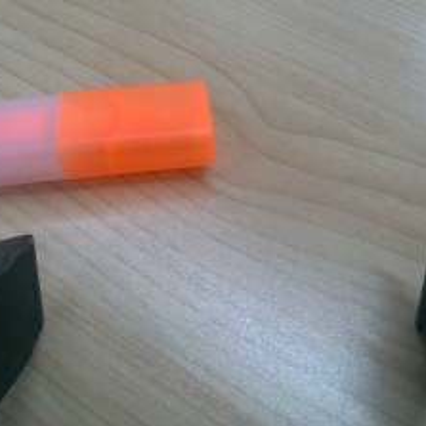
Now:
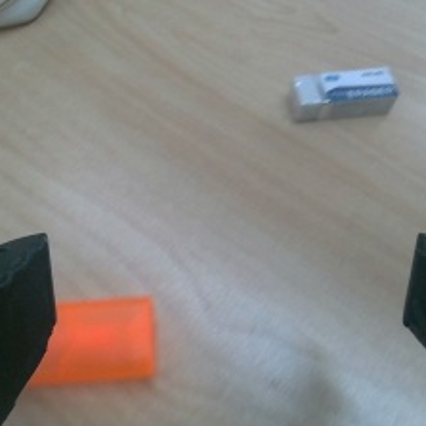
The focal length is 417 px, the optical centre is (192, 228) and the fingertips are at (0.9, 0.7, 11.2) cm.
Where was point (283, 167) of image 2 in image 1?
out of view
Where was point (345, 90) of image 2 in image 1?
out of view
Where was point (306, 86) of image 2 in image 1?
out of view
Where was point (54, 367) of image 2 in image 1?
[99, 151]
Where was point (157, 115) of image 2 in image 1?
out of view
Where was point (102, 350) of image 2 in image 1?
[155, 128]
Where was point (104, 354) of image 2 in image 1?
[157, 132]
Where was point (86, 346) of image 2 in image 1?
[136, 127]
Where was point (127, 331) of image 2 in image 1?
[182, 110]
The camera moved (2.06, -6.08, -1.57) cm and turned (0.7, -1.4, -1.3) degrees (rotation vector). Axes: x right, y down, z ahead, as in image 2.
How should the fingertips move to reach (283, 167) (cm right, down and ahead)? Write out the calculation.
Same point in image 1: out of view, so can't triangulate
Depth: about 17.1 cm
Right of the camera = (x - centre x) * depth / focal length = (283 - 192) * 17.1 / 417 = 3.7 cm
Down from the camera = (y - centre y) * depth / focal length = (167 - 228) * 17.1 / 417 = -2.5 cm
From the fingertips = (right, down, depth) - fingertips = (3.7, -2.5, 17.1) - (0.9, 0.7, 11.2) = (2.8, -3.2, 5.9) cm
Is that point where the fingertips would close? no
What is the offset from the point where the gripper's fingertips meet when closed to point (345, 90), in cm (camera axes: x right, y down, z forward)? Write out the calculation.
Same point in image 1: out of view, so can't triangulate
Depth: about 17.6 cm
Right of the camera = (x - centre x) * depth / focal length = (345 - 192) * 17.6 / 417 = 6.5 cm
Down from the camera = (y - centre y) * depth / focal length = (90 - 228) * 17.6 / 417 = -5.8 cm
From the fingertips = (right, down, depth) - fingertips = (6.5, -5.8, 17.6) - (0.9, 0.7, 11.2) = (5.6, -6.5, 6.4) cm
Is that point where the fingertips would close? no
